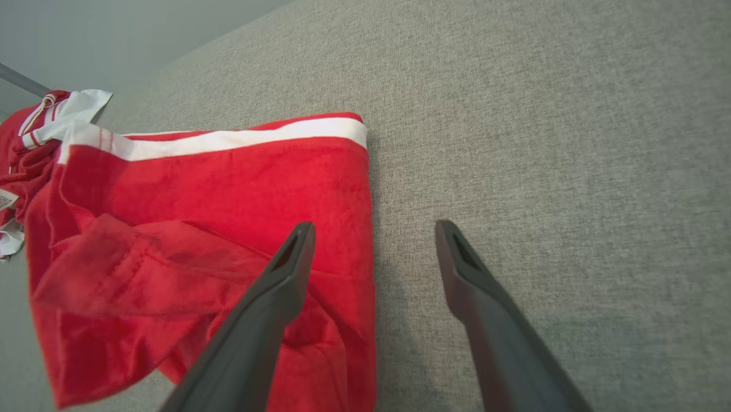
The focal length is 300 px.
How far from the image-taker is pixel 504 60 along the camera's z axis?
154mm

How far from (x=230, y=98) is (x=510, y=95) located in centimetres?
20.2

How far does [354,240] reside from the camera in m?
0.142

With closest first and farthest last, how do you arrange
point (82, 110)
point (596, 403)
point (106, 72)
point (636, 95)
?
point (596, 403)
point (636, 95)
point (82, 110)
point (106, 72)

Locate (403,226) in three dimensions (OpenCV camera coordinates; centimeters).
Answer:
(1.8, 1.0, 14.4)

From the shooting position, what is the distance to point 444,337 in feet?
0.399

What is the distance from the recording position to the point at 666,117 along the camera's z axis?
0.118 metres

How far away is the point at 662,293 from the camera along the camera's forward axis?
0.327ft

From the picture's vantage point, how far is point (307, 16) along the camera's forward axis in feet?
0.829

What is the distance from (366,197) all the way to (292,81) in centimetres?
11.6

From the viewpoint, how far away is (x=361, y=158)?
15.7 cm

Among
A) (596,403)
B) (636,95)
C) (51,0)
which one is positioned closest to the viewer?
(596,403)

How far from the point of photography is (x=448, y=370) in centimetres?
11.8

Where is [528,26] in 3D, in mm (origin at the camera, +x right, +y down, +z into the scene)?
(82, -90, 157)

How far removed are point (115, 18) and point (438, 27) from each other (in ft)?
2.377

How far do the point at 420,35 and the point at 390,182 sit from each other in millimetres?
95

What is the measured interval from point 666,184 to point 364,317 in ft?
0.416

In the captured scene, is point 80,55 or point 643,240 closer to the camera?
point 643,240

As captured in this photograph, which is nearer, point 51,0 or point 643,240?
point 643,240

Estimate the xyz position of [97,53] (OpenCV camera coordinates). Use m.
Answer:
(-0.587, -0.335, 0.665)

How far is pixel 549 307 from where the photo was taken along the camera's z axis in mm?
111

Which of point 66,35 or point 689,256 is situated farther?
point 66,35

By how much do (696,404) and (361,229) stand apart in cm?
13.5
